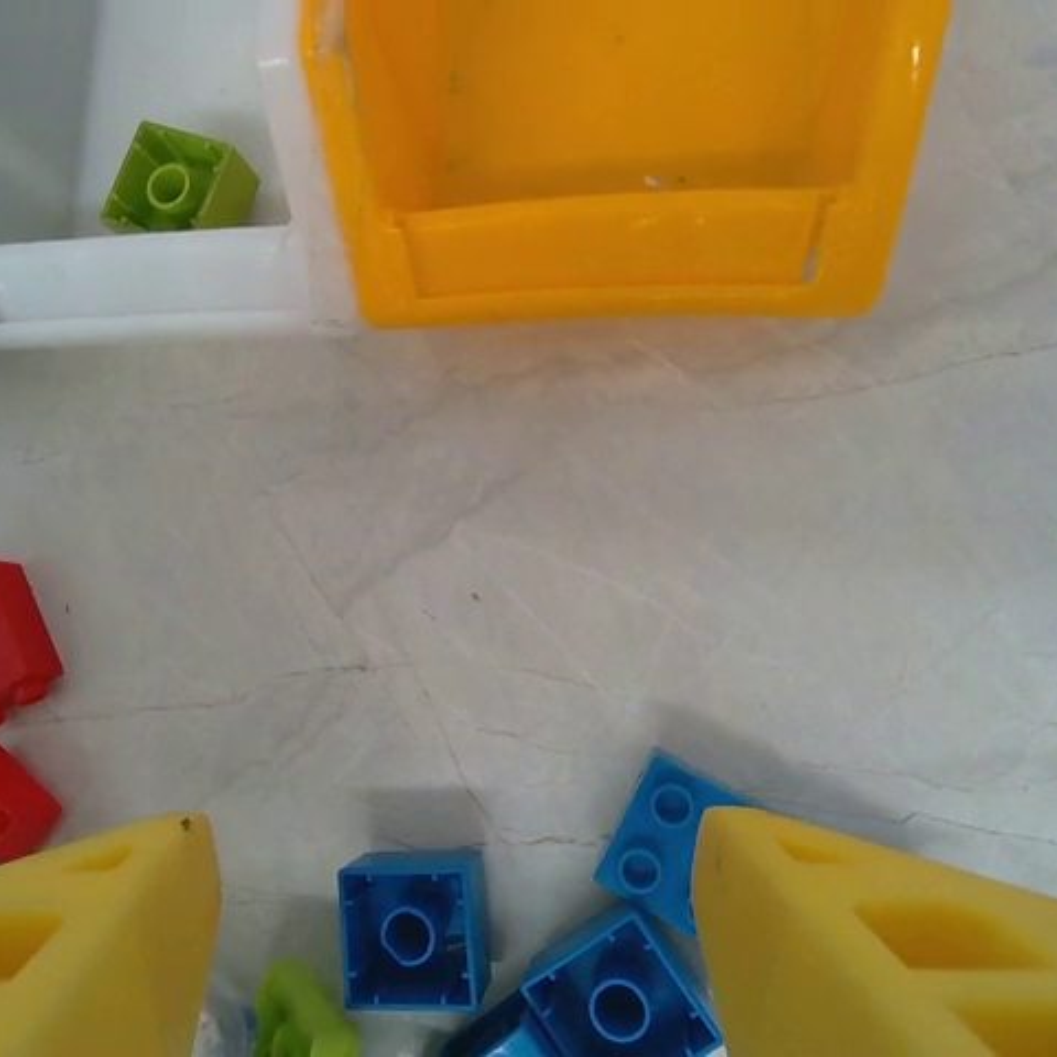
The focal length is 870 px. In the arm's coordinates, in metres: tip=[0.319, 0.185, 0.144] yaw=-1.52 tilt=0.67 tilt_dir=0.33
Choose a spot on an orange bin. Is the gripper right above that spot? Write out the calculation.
Orange bin: at (626, 155)
Where the gripper would land: (563, 762)
Offset right in the image ≈ 0.024 m
Offset up in the image ≈ 0.160 m
Image right, in the arm's axes = (cos(yaw), sin(yaw)) = (cos(-1.52), sin(-1.52)) = (0.051, -0.999)
Image up, in the arm's axes = (-sin(yaw), cos(yaw)) = (0.999, 0.051)
Move = offset right × image right + offset up × image up = 0.024 × (0.051, -0.999) + 0.160 × (0.999, 0.051) = (0.161, -0.016) m
New position = tip + move = (0.319, 0.185) + (0.161, -0.016) = (0.480, 0.169) m
Length of the move = √(0.161² + (-0.016)²) = 0.162 m
Lined up (within 0.02 m)? 0.162 ≥ 0.02, so no
